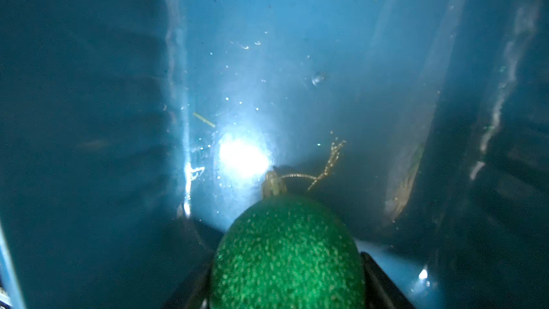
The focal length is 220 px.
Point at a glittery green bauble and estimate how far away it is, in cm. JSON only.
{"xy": [288, 273], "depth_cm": 6.5}
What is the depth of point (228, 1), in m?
0.093
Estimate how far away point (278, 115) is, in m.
0.102
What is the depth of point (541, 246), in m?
0.065
